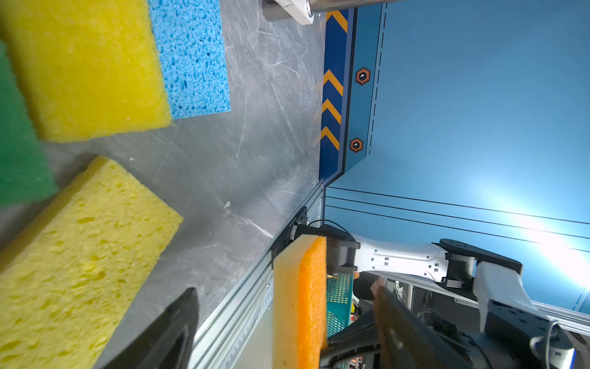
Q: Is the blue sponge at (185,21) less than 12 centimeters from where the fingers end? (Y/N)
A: N
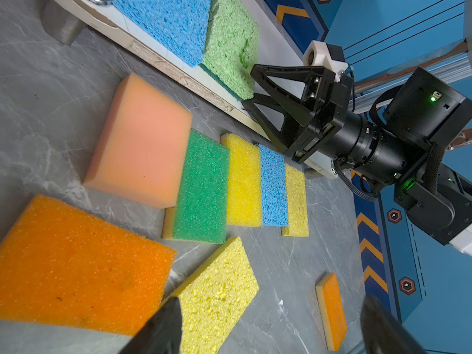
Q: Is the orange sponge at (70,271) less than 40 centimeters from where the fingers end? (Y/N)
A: Y
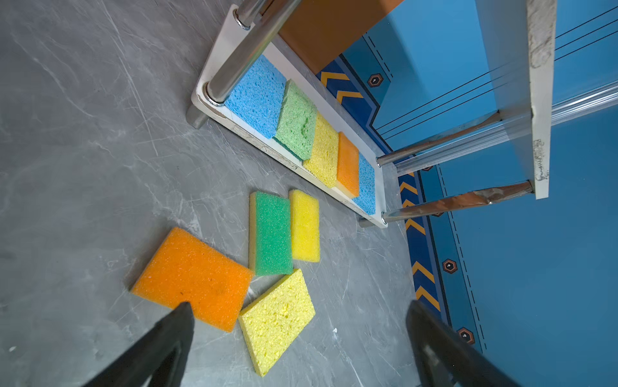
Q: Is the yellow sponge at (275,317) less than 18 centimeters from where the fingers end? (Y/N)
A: N
